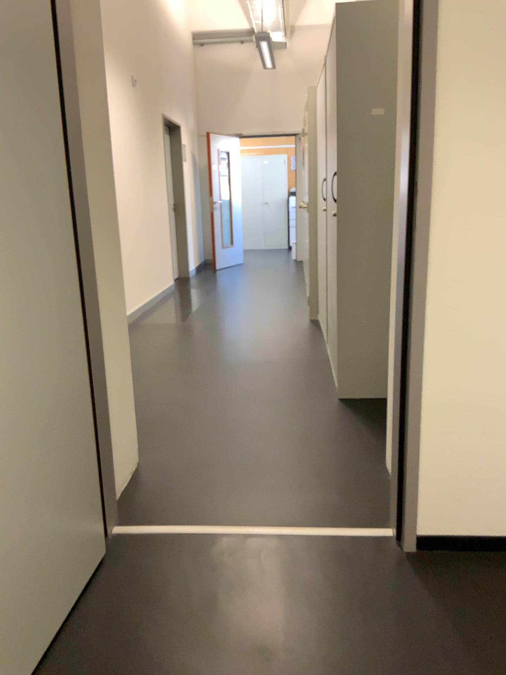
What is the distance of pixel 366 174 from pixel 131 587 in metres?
2.05

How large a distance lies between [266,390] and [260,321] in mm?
1696

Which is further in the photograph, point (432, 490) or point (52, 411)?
point (432, 490)

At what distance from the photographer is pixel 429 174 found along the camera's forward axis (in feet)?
4.72

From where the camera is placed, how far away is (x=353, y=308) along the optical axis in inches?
113

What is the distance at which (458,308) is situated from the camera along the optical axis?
1522 mm

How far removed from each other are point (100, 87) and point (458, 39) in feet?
3.73

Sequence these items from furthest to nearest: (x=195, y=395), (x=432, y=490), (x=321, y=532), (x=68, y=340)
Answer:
1. (x=195, y=395)
2. (x=321, y=532)
3. (x=432, y=490)
4. (x=68, y=340)

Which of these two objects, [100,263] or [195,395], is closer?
[100,263]

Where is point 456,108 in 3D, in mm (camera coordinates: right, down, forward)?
(508, -553, 1410)

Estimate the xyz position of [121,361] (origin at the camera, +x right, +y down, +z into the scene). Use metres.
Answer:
(-0.49, 0.12, 2.11)

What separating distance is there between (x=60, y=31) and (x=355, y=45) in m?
1.57

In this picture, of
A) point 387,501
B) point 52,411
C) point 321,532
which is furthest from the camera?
point 387,501

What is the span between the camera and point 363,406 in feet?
9.47

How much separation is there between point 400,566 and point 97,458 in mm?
934

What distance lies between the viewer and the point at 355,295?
2857mm

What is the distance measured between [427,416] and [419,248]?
1.56 ft

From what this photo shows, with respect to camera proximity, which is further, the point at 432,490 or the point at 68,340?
the point at 432,490

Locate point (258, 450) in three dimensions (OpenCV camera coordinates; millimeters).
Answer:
(27, 510, 2391)

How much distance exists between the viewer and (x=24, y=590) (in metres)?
1.24

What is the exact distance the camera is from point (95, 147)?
72.4 inches

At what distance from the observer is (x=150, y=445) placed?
8.11ft

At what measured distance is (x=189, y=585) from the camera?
1561 mm
